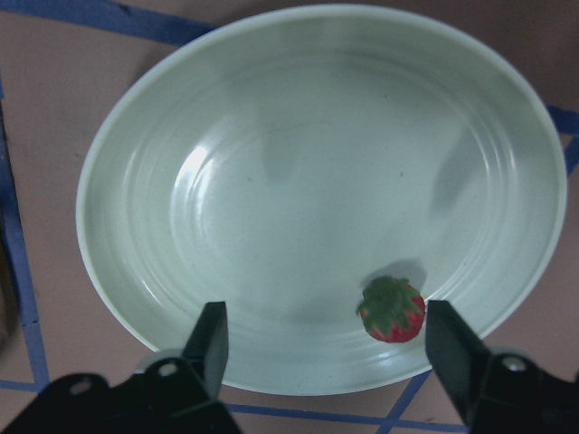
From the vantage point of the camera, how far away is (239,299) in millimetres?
215

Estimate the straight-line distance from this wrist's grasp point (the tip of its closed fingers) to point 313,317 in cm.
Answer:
6.8

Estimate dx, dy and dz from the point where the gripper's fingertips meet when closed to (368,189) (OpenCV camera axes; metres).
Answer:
(0.019, -0.050, 0.022)

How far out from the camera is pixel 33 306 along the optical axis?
0.223 m

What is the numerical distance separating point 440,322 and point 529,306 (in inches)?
5.32

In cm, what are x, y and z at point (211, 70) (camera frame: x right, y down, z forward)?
(-2.8, -4.7, 13.7)

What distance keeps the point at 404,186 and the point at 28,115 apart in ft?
0.500

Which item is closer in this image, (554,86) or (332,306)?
(554,86)

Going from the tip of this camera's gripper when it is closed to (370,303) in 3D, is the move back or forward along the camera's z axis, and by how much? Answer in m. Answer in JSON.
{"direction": "forward", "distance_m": 0.052}

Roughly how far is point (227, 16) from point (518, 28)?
0.335 ft

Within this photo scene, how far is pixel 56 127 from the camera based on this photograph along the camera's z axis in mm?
165

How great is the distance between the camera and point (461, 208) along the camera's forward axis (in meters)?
0.186

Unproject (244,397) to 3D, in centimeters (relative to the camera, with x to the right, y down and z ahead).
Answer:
(-3.4, 12.1, 28.0)

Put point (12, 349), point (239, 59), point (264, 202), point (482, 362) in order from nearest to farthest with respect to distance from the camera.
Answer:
point (482, 362) < point (239, 59) < point (264, 202) < point (12, 349)

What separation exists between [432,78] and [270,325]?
0.146 m

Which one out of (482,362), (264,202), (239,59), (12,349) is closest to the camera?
(482,362)

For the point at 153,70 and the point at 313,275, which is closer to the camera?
the point at 153,70

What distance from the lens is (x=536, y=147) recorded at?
0.155m

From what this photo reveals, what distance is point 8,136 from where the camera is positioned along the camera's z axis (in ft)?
0.545

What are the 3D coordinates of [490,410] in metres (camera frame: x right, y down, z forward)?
(0.037, 0.037, 0.081)

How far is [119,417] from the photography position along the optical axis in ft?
0.316

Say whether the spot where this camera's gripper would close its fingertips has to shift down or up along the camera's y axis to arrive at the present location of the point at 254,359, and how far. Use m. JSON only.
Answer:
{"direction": "down", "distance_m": 0.039}

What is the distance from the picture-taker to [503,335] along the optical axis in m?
0.251

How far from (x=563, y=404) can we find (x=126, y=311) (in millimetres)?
168

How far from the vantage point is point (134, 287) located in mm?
191

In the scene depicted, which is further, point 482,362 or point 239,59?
point 239,59

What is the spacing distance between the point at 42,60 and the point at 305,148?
100 millimetres
